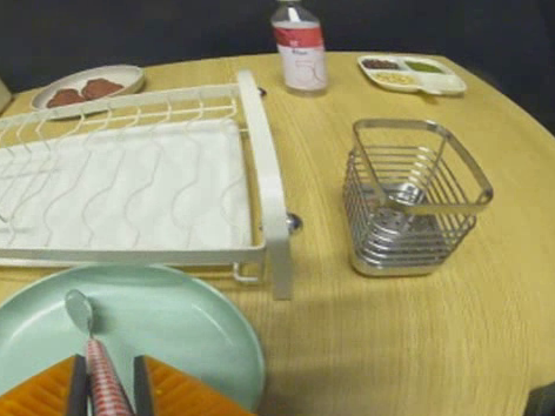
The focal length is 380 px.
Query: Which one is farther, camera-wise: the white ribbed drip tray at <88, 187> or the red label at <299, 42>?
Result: the red label
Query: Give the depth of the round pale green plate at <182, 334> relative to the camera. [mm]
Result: 240 mm
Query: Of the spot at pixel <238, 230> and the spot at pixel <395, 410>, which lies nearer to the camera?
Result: the spot at pixel <395, 410>
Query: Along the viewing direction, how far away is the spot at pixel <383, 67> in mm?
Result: 559 mm
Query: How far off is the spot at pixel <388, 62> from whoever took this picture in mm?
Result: 572 mm
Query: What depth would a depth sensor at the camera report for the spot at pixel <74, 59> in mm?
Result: 655 mm
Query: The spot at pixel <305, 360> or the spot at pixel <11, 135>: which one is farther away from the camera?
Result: the spot at pixel <11, 135>
